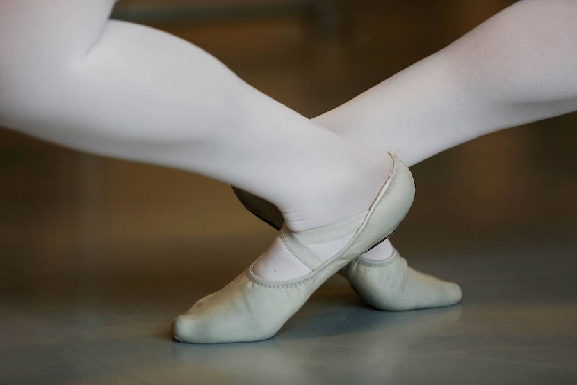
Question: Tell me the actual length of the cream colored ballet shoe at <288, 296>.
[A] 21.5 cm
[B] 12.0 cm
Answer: A

